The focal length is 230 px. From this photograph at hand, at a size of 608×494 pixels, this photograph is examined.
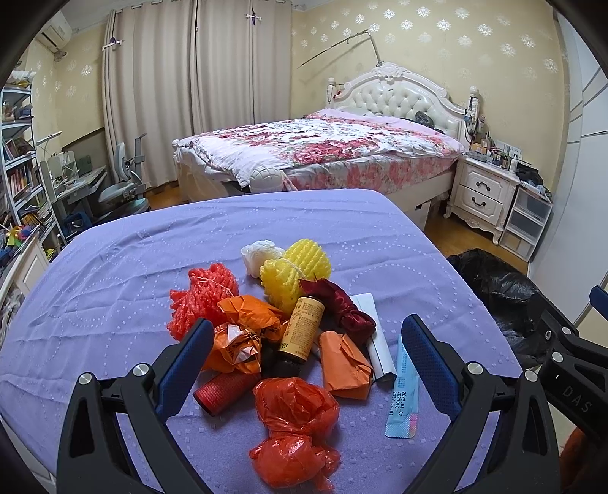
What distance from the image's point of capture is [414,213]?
132.4cm

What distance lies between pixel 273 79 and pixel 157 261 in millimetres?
3222

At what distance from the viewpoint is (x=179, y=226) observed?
35.9cm

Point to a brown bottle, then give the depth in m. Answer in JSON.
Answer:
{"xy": [302, 329], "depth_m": 0.170}

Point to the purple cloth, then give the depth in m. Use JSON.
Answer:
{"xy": [114, 274], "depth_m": 0.256}

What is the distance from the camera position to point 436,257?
0.911ft

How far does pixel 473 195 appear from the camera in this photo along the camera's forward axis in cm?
141.4

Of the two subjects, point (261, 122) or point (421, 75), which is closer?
point (421, 75)

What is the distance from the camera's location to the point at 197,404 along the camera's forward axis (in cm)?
13.8

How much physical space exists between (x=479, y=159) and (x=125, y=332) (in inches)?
81.01

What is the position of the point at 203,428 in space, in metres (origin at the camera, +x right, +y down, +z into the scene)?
(-0.076, 0.127, 0.123)

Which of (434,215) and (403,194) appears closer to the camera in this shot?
(403,194)

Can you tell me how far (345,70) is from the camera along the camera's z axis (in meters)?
2.197

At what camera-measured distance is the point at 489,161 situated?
4.374 feet

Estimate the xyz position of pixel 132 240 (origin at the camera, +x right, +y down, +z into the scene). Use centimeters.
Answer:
(-30.9, -2.7, 32.6)

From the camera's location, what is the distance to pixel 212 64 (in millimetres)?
1891

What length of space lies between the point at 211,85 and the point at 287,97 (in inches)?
44.35

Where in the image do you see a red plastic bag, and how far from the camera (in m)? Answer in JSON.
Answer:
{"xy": [295, 409], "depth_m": 0.108}

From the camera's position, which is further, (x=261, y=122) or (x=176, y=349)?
(x=261, y=122)

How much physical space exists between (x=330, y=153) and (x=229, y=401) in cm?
79.0
